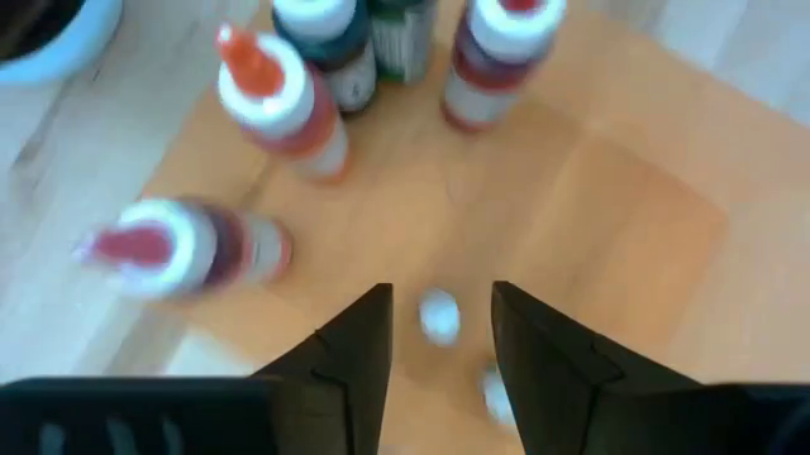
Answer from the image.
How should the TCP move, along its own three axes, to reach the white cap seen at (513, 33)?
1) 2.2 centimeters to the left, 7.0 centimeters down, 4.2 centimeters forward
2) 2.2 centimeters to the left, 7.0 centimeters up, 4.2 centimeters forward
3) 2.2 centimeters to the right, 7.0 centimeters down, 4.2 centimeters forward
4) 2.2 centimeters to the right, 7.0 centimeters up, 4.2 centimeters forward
4)

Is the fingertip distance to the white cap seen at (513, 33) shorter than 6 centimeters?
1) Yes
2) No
2)

